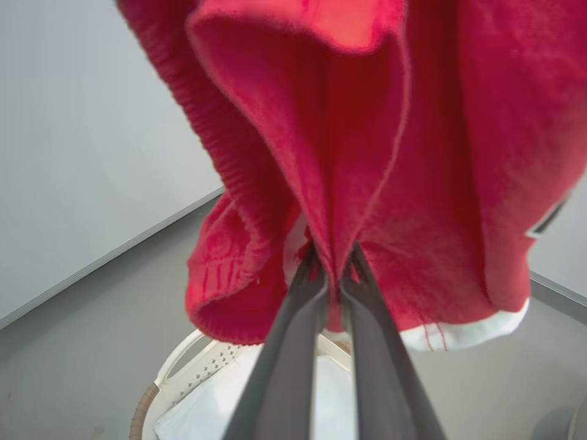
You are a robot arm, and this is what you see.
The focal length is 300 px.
At what distance from the camera does point [207, 363] appear, in millimeters?
418 mm
Tell me how far into the scene point [227, 381] sits, measured from the camera. [millimeters]
415 mm
Need depth of point [68, 203] from the camera. [millimeters]
491 mm
So which is further, point [163, 219] or point [0, 172]?
point [163, 219]
point [465, 415] or point [155, 123] nearer to camera
point [465, 415]
